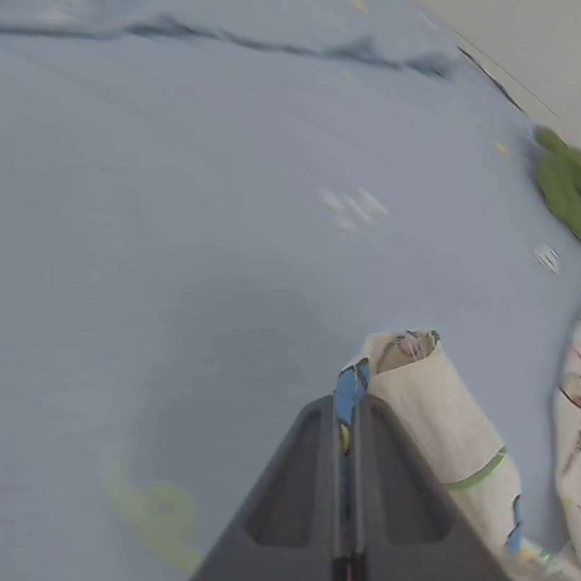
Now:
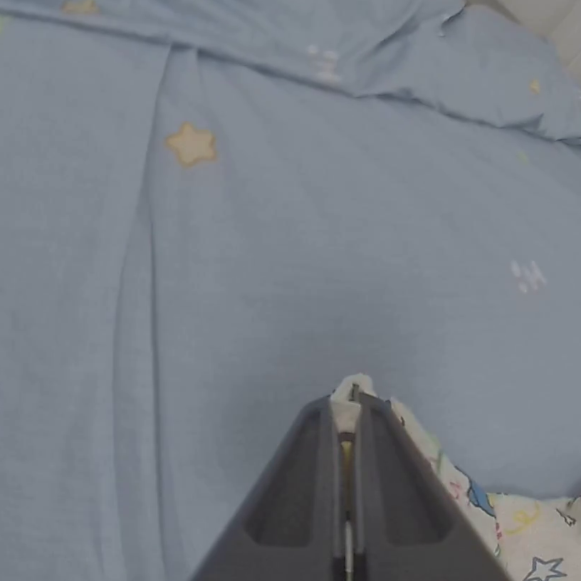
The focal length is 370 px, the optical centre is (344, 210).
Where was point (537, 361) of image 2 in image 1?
[382, 319]
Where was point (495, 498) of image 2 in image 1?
hidden
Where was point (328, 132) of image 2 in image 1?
[42, 76]
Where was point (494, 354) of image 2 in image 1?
[295, 324]
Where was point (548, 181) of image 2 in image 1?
[389, 102]
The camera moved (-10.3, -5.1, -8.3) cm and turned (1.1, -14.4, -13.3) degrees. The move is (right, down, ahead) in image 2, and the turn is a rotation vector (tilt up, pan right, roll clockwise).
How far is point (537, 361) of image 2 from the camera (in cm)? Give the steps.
In image 1: (382, 319)
Lens distortion: too large to triangulate
Depth ≈ 26.6 cm
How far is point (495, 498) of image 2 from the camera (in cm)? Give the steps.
In image 1: hidden, so can't triangulate
Depth ≈ 17.1 cm
